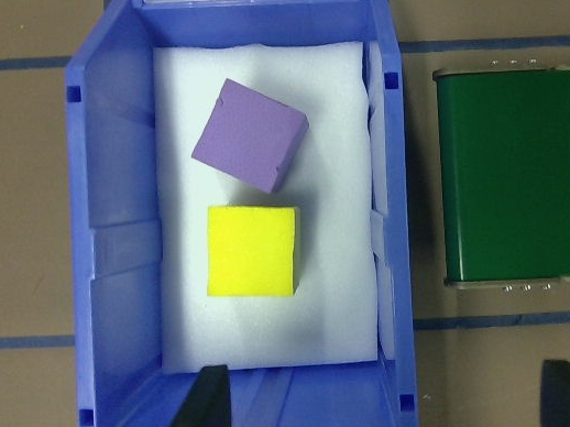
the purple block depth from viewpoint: 35.3 centimetres
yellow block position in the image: (252, 252)
